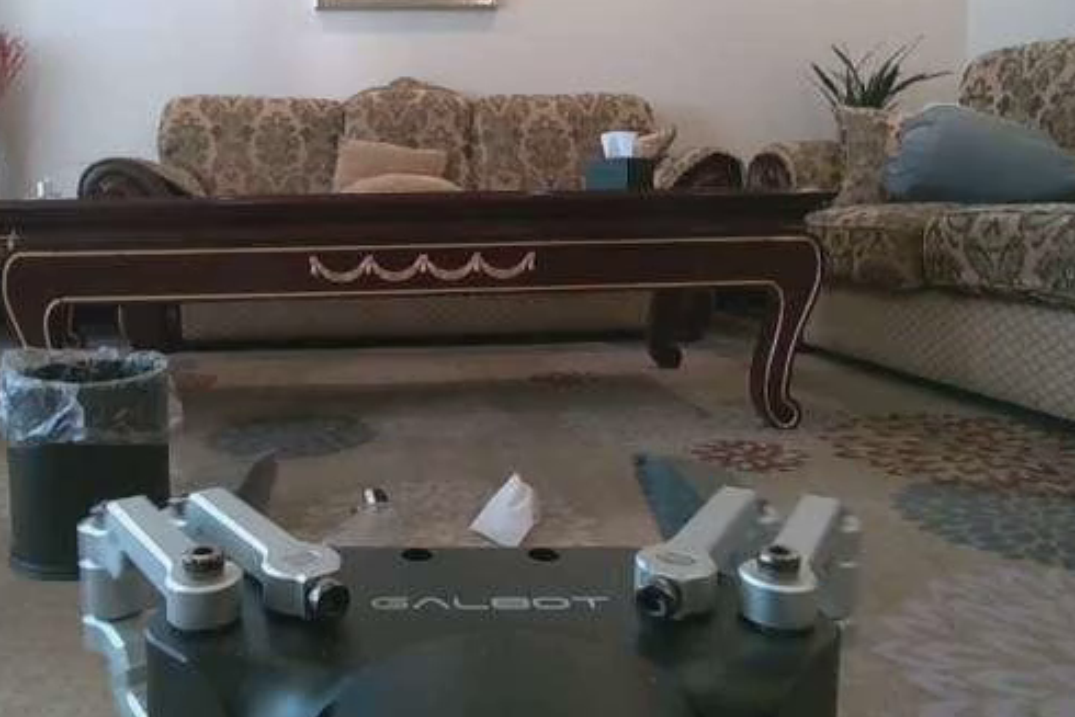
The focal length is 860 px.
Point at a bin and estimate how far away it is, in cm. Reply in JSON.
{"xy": [80, 417], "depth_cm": 110.4}
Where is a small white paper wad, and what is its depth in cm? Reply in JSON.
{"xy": [507, 516], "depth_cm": 125.9}
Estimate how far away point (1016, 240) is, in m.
1.722
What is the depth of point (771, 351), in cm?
181.3
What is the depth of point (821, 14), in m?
3.933
